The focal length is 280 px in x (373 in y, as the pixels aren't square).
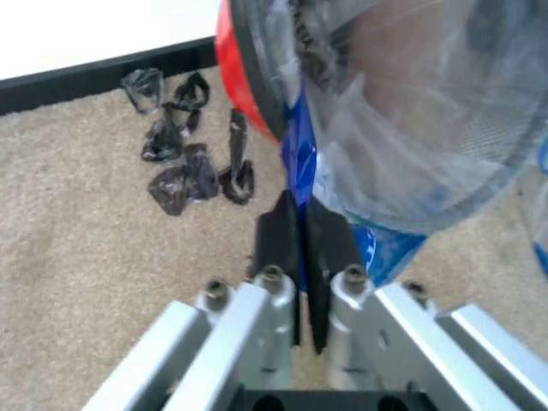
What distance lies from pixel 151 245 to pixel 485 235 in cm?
63.1

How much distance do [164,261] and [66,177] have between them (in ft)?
0.615

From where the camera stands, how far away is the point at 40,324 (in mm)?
370

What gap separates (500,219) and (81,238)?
2.542 feet

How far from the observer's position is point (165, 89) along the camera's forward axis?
20.13 inches

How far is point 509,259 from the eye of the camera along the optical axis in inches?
21.65

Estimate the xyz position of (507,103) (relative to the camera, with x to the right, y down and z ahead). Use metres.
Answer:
(0.163, -0.053, 0.194)

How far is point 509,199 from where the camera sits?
1.929 feet

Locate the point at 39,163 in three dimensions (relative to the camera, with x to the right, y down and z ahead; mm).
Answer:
(-368, -49, 433)

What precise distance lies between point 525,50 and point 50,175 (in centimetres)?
57.6

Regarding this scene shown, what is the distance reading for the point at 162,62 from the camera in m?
0.492

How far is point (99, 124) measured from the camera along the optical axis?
47.1cm

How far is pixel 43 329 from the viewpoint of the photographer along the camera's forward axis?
0.370 metres

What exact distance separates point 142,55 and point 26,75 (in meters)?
0.165

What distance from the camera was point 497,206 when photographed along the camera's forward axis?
0.576m

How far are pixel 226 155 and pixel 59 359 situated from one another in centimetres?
32.7

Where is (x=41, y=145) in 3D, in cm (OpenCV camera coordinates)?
(-37.2, -7.1, 44.1)

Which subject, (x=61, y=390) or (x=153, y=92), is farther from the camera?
(x=153, y=92)

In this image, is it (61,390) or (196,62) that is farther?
(196,62)

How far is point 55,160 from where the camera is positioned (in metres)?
0.439
